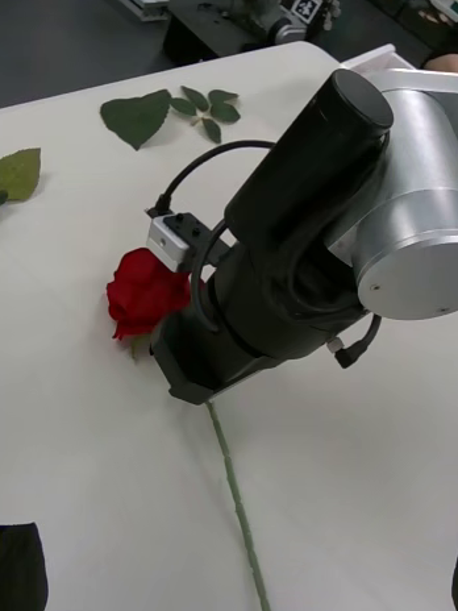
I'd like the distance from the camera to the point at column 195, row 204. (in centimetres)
59.3cm.

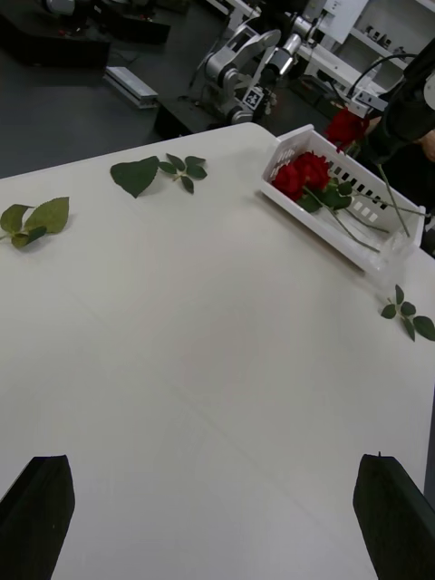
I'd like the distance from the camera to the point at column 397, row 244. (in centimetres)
82.4cm.

